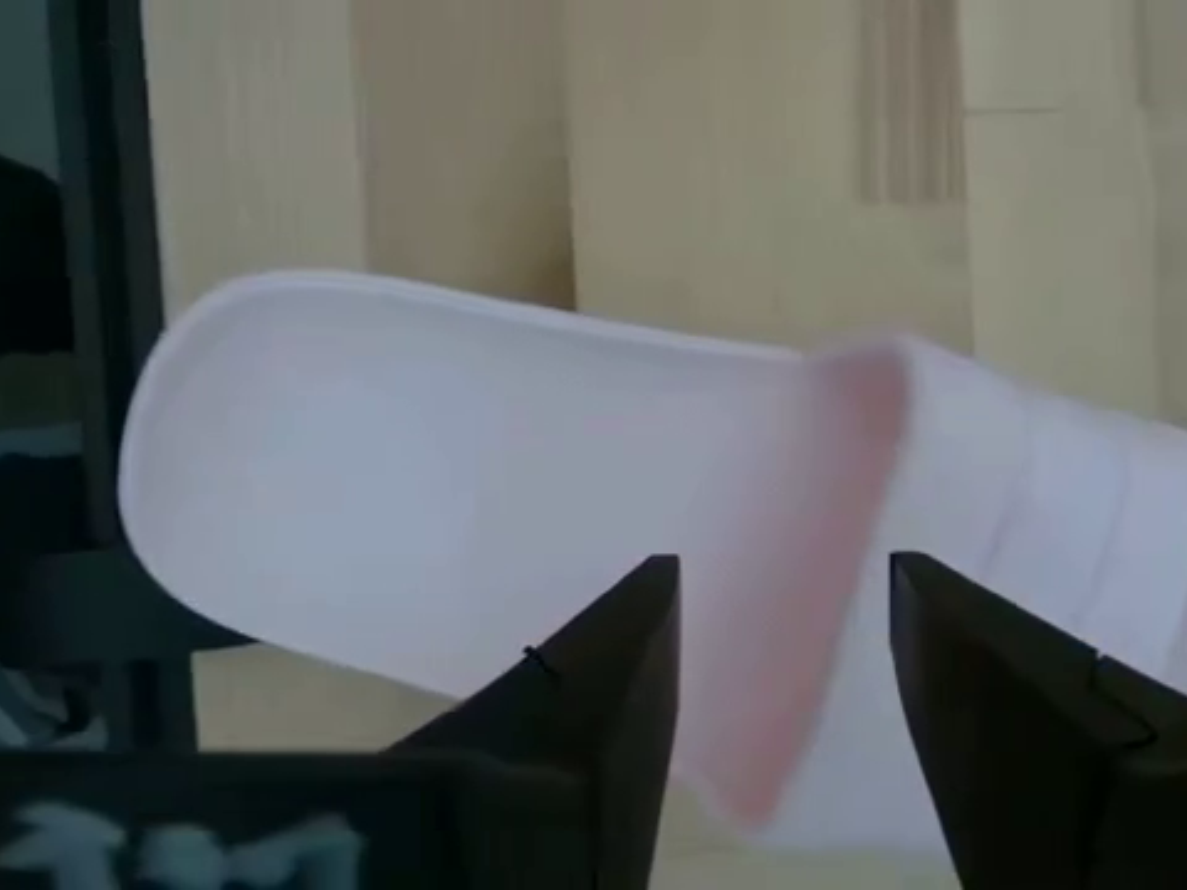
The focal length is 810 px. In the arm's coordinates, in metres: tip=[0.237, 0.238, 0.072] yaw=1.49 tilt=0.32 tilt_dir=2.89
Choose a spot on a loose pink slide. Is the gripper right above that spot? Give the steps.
Loose pink slide: at (728, 545)
Going straight down, the gripper lands at: (742, 528)
Gap right in the picture ≈ -0.003 m
Gap up in the picture ≈ -0.003 m
Picture right, in the arm's axes = (cos(yaw), sin(yaw)) = (cos(1.49), sin(1.49)) = (0.081, 0.997)
Picture up, in the arm's axes = (-sin(yaw), cos(yaw)) = (-0.997, 0.081)
Move = gap right * picture right + gap up * picture up = -0.003 * (0.081, 0.997) + (-0.003) * (-0.997, 0.081) = (0.003, -0.003) m
Goal = tip + move = (0.237, 0.238) + (0.003, -0.003) = (0.240, 0.235) m
Distance to move = sqrt(0.003^2 + (-0.003)^2) = 0.004 m
Lined up (within 0.02 m)? 0.004 < 0.02, so yes
